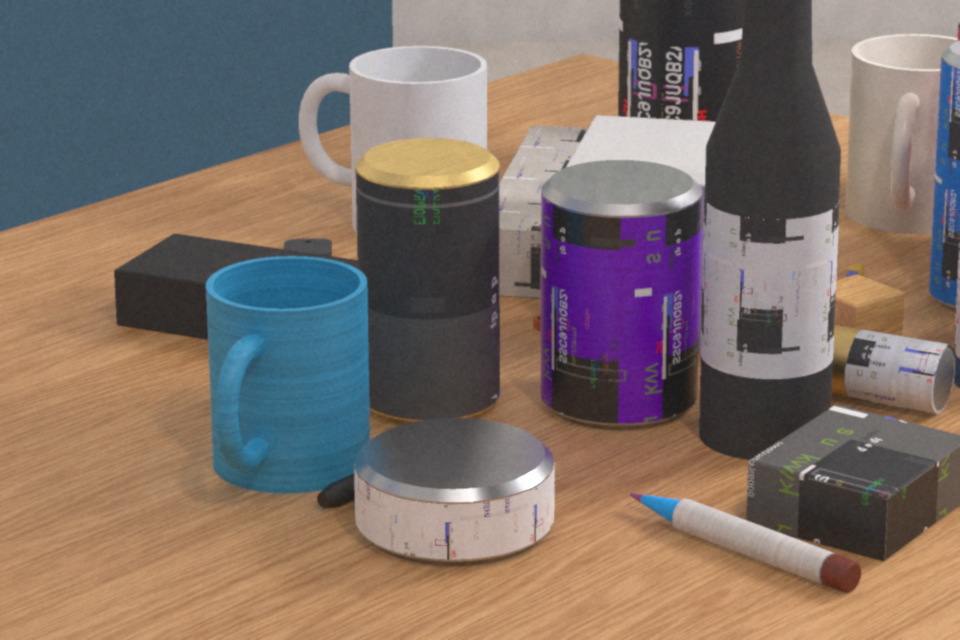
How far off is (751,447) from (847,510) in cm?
10.3

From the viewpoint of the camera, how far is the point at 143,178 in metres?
3.276

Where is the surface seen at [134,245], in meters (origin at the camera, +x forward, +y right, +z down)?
(1.632, -0.188, -0.040)

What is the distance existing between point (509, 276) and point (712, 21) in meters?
0.203

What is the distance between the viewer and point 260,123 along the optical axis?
3.389 metres

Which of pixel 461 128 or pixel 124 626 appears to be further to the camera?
pixel 461 128

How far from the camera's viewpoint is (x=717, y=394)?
1.354 metres

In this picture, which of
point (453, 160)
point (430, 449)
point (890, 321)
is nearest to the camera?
point (430, 449)

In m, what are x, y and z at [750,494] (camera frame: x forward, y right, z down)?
(1.284, 0.116, 0.075)

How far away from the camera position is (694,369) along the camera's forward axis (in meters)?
1.398

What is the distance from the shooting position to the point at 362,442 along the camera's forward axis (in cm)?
133.7

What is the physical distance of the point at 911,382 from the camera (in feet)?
4.564

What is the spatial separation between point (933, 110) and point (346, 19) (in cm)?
188.8

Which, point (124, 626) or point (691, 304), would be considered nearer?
point (124, 626)

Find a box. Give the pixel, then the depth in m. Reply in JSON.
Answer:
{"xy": [856, 482], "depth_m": 1.256}

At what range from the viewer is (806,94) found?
1.308m

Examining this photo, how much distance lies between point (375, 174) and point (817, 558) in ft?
0.915

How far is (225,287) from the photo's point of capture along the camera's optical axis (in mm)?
1342

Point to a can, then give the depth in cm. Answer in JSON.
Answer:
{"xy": [454, 491], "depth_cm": 123.9}
